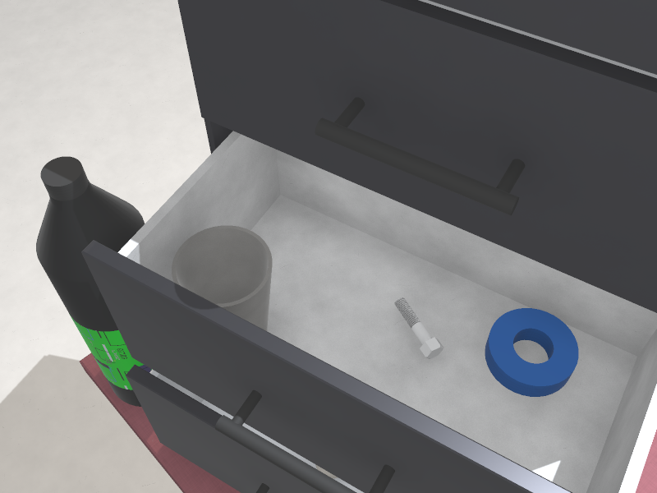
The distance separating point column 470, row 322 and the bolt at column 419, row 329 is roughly five centimetres.
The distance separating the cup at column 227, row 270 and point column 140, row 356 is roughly ten centimetres.
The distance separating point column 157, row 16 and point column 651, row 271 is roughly two hundred eight centimetres.
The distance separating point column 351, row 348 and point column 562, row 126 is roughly twenty-nine centimetres.
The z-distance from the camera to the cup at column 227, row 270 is fifty-nine centimetres.
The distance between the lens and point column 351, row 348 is sixty centimetres.
